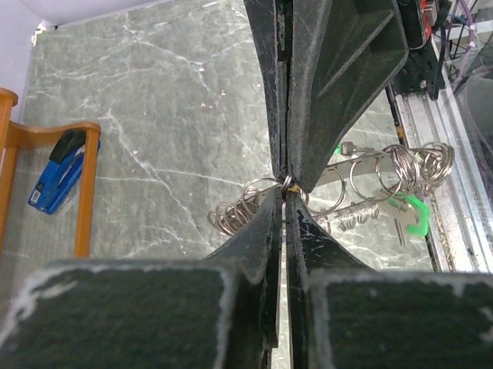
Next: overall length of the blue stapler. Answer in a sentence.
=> It's 15.2 cm long.
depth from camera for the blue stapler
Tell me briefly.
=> 60.4 cm from the camera.
